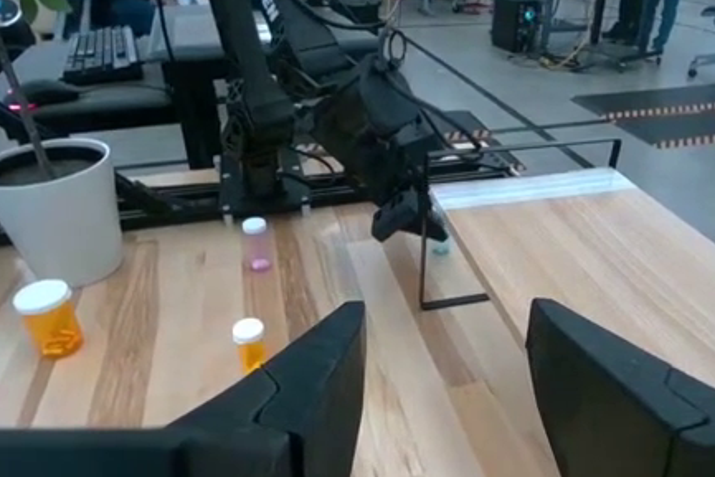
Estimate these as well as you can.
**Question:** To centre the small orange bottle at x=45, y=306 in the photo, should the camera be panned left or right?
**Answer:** left

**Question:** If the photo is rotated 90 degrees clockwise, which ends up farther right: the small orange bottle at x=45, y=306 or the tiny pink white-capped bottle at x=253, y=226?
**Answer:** the tiny pink white-capped bottle

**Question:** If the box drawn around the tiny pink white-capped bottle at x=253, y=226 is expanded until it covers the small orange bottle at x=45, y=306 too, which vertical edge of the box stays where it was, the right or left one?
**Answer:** right

